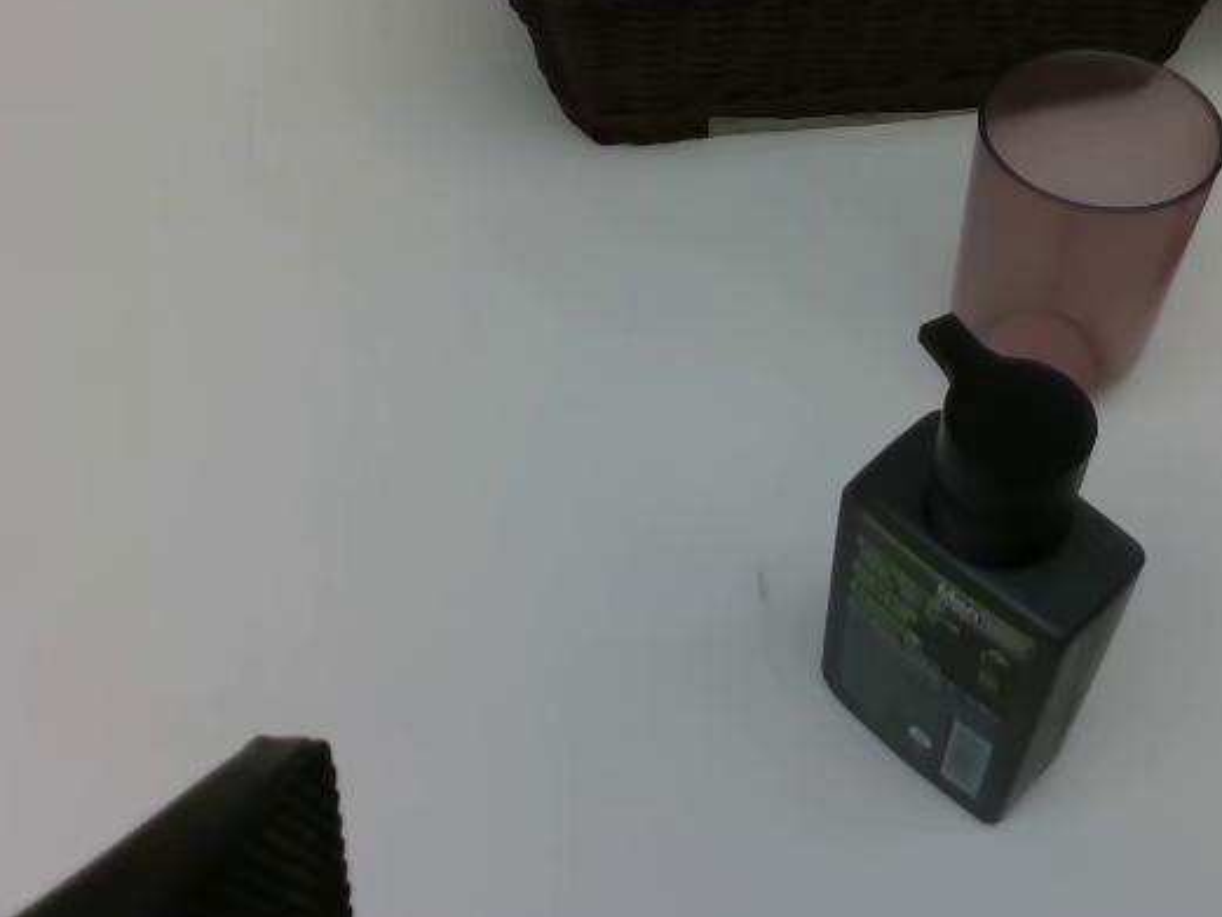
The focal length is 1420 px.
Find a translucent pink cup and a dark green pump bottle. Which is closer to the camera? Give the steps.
Translucent pink cup: at (1103, 146), depth ≈ 43.7 cm
Dark green pump bottle: at (981, 585), depth ≈ 31.7 cm
Depths: 31.7 < 43.7
Closer: dark green pump bottle
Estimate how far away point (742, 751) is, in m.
0.412
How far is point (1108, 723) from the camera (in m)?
0.420
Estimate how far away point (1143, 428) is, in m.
0.490
